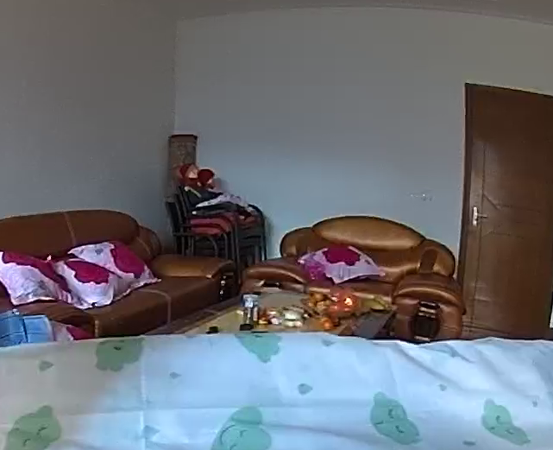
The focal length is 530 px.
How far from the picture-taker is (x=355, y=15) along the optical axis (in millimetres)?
4485

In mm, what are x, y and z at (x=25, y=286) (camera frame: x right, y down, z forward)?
(-1148, 237, 2232)

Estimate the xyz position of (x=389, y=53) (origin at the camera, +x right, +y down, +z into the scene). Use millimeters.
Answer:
(995, -1551, 4419)

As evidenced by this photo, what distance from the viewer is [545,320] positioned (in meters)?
4.094

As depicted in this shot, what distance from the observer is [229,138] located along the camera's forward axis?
4801 millimetres

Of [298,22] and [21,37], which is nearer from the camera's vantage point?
[21,37]

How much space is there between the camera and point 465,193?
4278 mm

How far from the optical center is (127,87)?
4202 mm

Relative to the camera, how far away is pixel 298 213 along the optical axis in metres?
4.628

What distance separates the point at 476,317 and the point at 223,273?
7.197 ft

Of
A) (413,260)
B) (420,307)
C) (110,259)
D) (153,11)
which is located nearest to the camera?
(110,259)

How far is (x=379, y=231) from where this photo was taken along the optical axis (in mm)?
4051

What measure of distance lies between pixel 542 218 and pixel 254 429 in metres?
4.352

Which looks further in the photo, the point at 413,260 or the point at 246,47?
the point at 246,47

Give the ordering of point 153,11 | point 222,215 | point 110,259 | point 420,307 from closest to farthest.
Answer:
point 110,259
point 420,307
point 222,215
point 153,11

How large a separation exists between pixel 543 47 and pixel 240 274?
3331 mm

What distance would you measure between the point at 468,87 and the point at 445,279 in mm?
1759

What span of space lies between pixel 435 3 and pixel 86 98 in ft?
9.628

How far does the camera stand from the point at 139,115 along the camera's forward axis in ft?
14.346

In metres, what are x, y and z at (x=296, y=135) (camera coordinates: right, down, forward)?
(0.184, -0.800, 4.629)

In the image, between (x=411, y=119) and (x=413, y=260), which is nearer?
(x=413, y=260)

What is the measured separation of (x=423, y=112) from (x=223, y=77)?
5.888 feet

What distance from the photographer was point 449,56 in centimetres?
428.4
